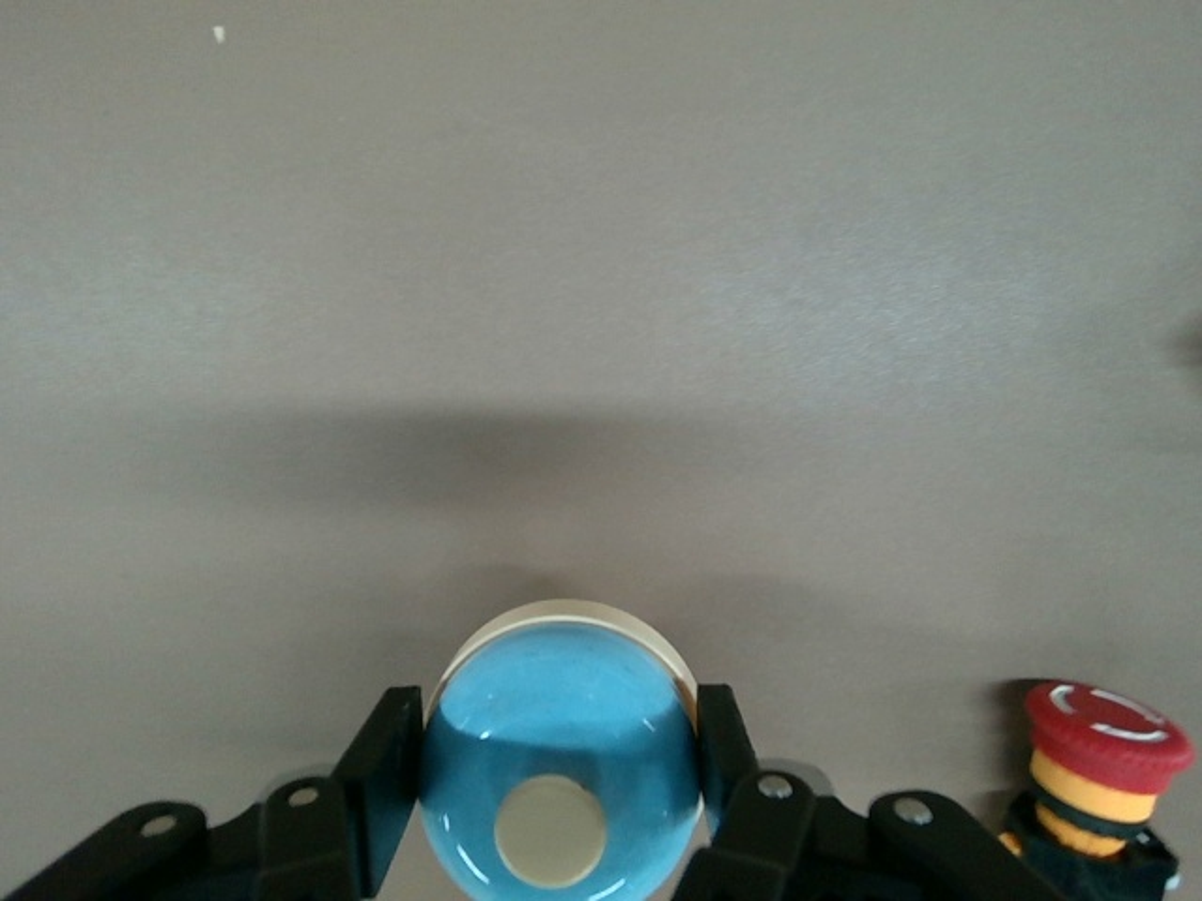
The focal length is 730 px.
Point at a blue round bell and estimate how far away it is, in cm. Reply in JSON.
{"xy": [560, 793], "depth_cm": 12.7}
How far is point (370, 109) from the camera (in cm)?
21.6
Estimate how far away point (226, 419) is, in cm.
22.8
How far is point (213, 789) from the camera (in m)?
0.241
